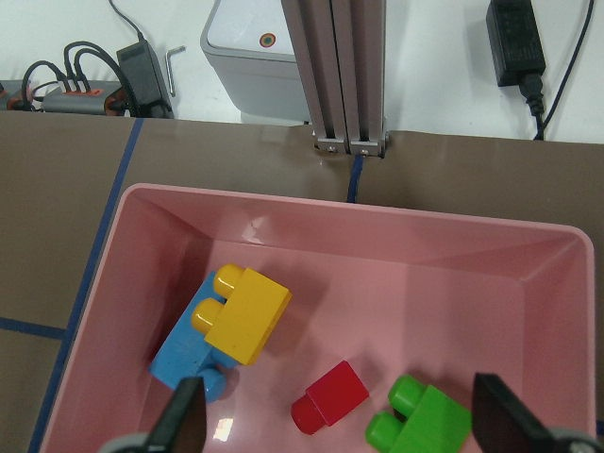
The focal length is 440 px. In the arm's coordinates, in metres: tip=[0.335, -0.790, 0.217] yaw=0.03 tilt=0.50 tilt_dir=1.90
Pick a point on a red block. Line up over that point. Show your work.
Red block: pixel (338, 392)
Going straight down, the gripper lands at: (361, 392)
Offset right in the picture: about -0.017 m
Offset up in the picture: about 0.002 m
Picture right, in the arm's axes = (cos(yaw), sin(yaw)) = (cos(0.03), sin(0.03)) = (1.000, 0.030)
Picture up, in the arm's axes = (-sin(yaw), cos(yaw)) = (-0.030, 1.000)
Move = offset right * picture right + offset up * picture up = -0.017 * (1.000, 0.030) + 0.002 * (-0.030, 1.000) = (-0.017, 0.001) m
Goal = tip + move = (0.335, -0.790) + (-0.017, 0.001) = (0.318, -0.789) m
Distance to move = sqrt((-0.017)^2 + 0.001^2) = 0.017 m
Lined up to begin with (within 0.02 m)? 0.017 < 0.02, so yes
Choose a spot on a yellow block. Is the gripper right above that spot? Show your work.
Yellow block: pixel (238, 327)
Going straight down, the gripper lands at: (361, 392)
Offset right in the picture: about -0.086 m
Offset up in the picture: about 0.047 m
Picture right, in the arm's axes = (cos(yaw), sin(yaw)) = (cos(0.03), sin(0.03)) = (1.000, 0.030)
Picture up, in the arm's axes = (-sin(yaw), cos(yaw)) = (-0.030, 1.000)
Move = offset right * picture right + offset up * picture up = -0.086 * (1.000, 0.030) + 0.047 * (-0.030, 1.000) = (-0.087, 0.044) m
Goal = tip + move = (0.335, -0.790) + (-0.087, 0.044) = (0.248, -0.746) m
Distance to move = sqrt((-0.087)^2 + 0.044^2) = 0.097 m
Lined up (within 0.02 m)? 0.097 >= 0.02, so no
